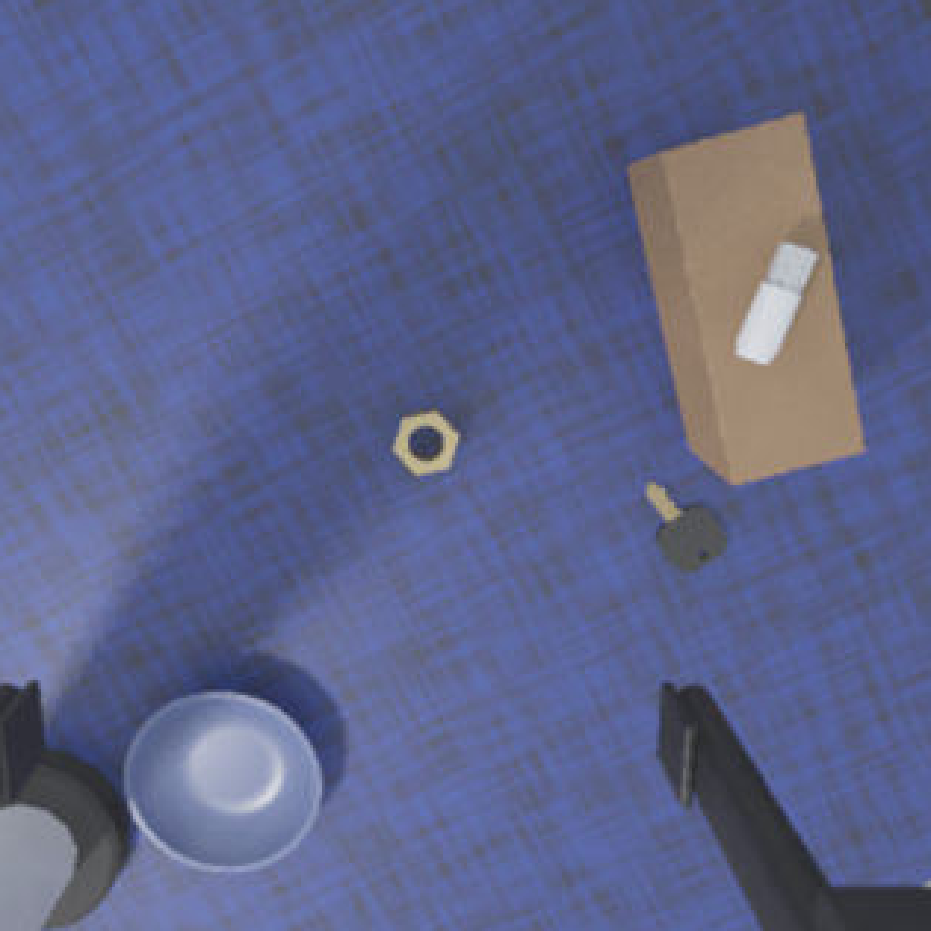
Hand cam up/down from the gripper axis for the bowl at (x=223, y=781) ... Down
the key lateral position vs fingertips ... 13.6cm right
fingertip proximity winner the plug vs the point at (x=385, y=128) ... The plug
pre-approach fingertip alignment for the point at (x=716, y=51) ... 13.8cm right, 15.1cm up
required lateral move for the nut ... Right
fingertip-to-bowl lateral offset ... 8.2cm left
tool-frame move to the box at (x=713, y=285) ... 12.1cm right, 5.9cm up, 21.9cm forward
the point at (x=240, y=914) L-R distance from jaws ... 7.7cm left
